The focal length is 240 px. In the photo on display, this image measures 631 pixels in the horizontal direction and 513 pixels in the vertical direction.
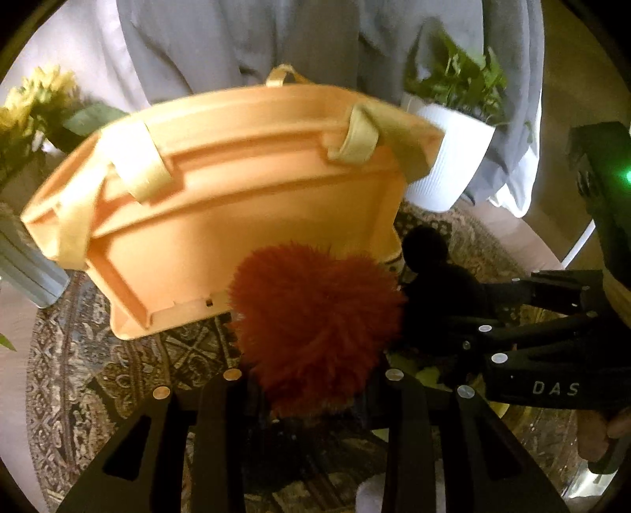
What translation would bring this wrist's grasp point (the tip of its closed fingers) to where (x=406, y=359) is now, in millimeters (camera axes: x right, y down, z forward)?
(67, 30, 24)

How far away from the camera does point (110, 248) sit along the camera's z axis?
0.111 meters

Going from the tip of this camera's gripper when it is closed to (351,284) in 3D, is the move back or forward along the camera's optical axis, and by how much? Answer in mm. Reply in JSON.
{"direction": "back", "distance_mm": 43}

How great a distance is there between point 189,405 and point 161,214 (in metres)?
0.100

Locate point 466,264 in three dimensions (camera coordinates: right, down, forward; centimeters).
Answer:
(19.0, -0.4, 25.5)

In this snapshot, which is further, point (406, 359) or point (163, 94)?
point (163, 94)

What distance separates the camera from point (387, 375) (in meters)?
0.077

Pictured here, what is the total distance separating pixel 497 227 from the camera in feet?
1.073

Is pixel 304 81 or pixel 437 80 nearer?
pixel 437 80

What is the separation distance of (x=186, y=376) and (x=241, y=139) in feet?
0.547

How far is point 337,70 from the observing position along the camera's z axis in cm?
24.5

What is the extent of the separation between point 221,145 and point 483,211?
0.437 m

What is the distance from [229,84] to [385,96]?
0.910ft

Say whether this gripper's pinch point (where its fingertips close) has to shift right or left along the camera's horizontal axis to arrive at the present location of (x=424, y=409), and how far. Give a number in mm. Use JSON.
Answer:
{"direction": "right", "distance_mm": 34}

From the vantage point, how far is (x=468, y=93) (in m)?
0.196

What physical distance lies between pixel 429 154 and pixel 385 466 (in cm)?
22.6

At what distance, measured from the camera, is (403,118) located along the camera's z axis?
0.359 feet

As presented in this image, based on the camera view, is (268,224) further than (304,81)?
No

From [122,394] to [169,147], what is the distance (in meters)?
0.189

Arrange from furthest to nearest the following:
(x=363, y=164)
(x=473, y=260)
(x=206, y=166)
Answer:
(x=473, y=260)
(x=363, y=164)
(x=206, y=166)

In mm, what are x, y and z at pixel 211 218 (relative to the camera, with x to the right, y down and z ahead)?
(-60, -29, 134)

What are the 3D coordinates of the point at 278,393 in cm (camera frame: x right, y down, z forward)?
(-1.1, 4.1, 7.1)

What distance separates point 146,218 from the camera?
4.32 inches

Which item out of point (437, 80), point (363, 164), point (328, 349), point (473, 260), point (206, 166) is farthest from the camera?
point (473, 260)

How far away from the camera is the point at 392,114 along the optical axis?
4.22 inches

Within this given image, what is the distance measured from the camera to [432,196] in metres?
0.306

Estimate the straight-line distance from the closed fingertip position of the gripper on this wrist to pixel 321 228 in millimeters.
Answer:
84
